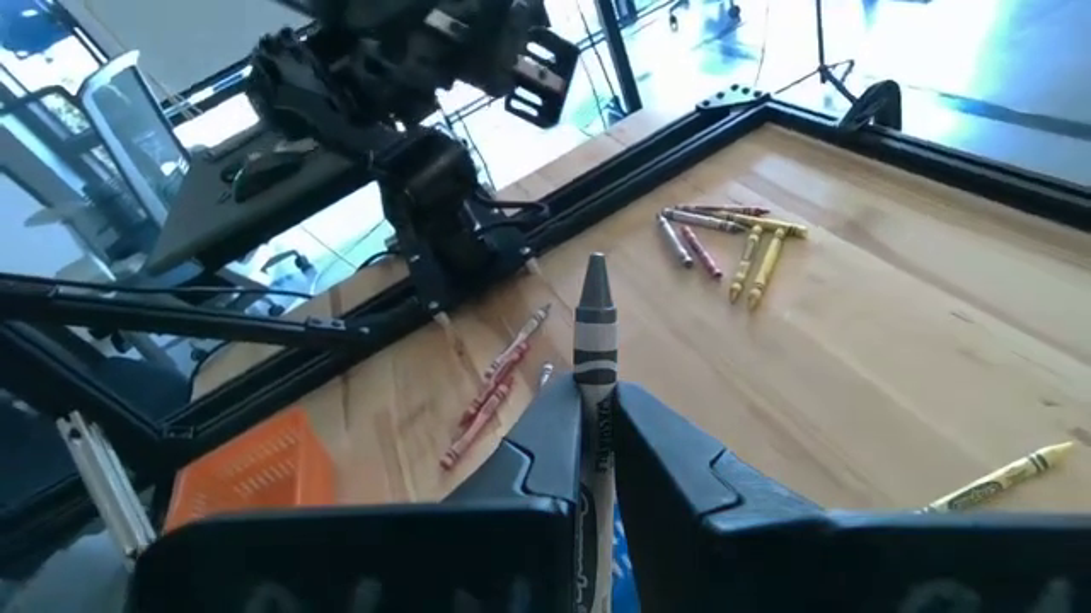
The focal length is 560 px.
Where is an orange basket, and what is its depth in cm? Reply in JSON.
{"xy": [266, 470], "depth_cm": 46.4}
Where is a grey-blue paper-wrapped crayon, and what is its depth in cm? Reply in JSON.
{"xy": [597, 314], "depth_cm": 10.6}
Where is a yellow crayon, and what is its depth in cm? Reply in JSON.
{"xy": [1032, 465], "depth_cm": 28.4}
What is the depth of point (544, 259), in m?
0.585
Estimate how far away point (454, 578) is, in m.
0.037
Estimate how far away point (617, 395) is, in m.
0.097
